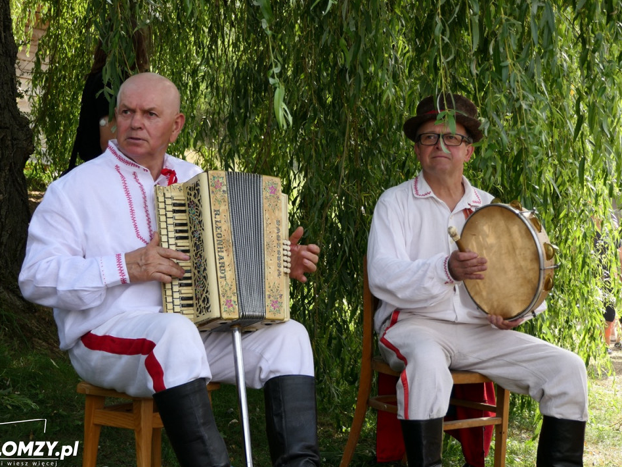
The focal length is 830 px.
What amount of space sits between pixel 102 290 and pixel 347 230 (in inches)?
58.7

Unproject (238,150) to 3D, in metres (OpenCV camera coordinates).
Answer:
(-0.37, -0.42, 4.23)

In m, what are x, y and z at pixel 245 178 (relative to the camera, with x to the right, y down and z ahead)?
(-0.23, -0.20, 2.96)

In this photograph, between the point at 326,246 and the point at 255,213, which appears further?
the point at 326,246

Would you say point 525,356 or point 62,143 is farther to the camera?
point 62,143

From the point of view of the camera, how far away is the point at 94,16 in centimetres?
366

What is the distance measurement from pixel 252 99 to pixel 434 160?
1.01 meters

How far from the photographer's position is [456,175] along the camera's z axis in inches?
144

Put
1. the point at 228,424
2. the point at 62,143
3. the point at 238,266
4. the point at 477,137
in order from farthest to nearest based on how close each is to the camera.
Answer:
the point at 62,143 → the point at 228,424 → the point at 477,137 → the point at 238,266

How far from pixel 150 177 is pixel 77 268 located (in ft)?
1.66

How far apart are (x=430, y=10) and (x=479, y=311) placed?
4.12 ft

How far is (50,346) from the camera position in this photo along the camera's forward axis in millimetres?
4634

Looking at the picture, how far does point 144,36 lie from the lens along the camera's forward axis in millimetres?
3811

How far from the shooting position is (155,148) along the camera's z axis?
10.4 ft

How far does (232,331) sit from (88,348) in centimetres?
51

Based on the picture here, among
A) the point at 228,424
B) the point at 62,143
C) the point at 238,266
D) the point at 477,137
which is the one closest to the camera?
the point at 238,266

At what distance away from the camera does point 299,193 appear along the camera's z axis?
4154mm

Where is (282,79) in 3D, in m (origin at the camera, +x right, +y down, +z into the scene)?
(-0.13, -0.71, 3.85)

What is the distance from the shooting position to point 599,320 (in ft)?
15.4

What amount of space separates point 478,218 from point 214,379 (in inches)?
48.8

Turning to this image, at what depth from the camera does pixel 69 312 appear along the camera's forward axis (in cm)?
299

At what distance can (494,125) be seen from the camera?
3427 mm

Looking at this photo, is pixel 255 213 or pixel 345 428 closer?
pixel 255 213
